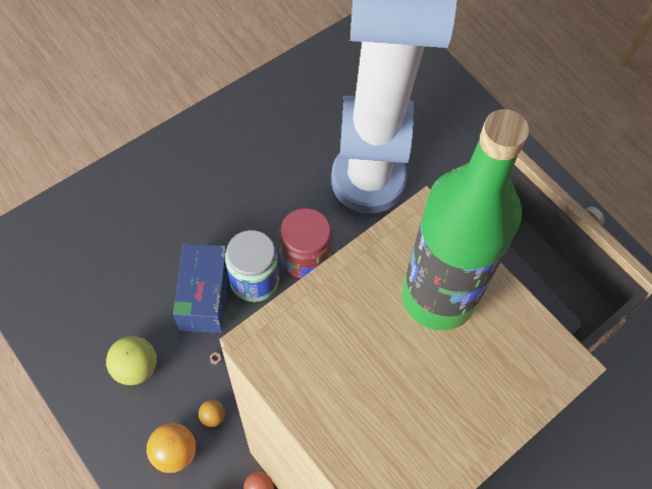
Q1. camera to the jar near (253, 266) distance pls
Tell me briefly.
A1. Approximately 125 cm.

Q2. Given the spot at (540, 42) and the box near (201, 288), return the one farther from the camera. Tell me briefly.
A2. The spot at (540, 42) is deeper.

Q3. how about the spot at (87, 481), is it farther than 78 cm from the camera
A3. yes

